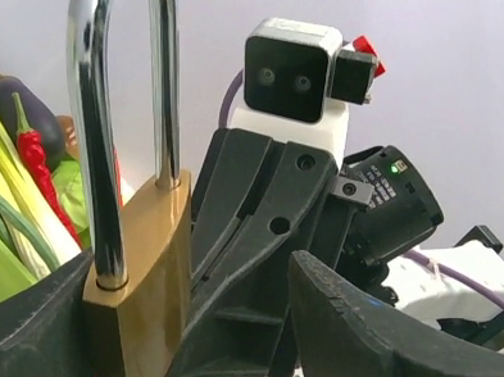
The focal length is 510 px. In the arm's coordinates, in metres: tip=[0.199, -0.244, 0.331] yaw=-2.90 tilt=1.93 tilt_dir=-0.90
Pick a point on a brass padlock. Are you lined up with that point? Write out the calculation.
Brass padlock: pixel (137, 287)
Where the gripper would land, going straight down: (190, 266)
Offset right in the picture ≈ -0.016 m
Offset up in the picture ≈ -0.035 m
Picture right, in the arm's axes = (cos(yaw), sin(yaw)) = (cos(-2.90), sin(-2.90)) = (-0.971, -0.239)
Picture up, in the arm's axes = (-sin(yaw), cos(yaw)) = (0.239, -0.971)
Move = offset right × picture right + offset up × picture up = -0.016 × (-0.971, -0.239) + (-0.035) × (0.239, -0.971) = (0.007, 0.038) m
Goal = tip + move = (0.199, -0.244) + (0.007, 0.038) = (0.206, -0.206) m
Length of the move = √(0.007² + 0.038²) = 0.039 m
Lined up (within 0.02 m)? 0.039 ≥ 0.02, so no
